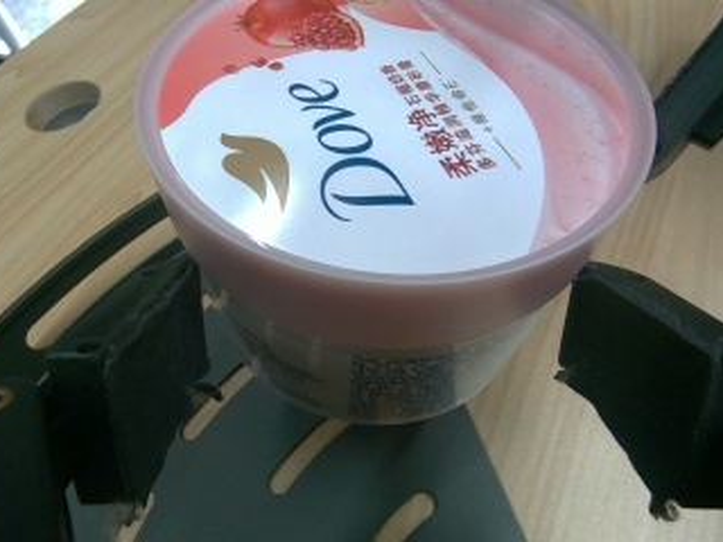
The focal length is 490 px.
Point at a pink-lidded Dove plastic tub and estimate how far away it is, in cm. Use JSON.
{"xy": [401, 143], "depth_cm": 7.6}
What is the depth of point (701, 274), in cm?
19.7
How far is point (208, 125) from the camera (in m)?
0.078
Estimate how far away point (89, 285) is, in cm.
22.4
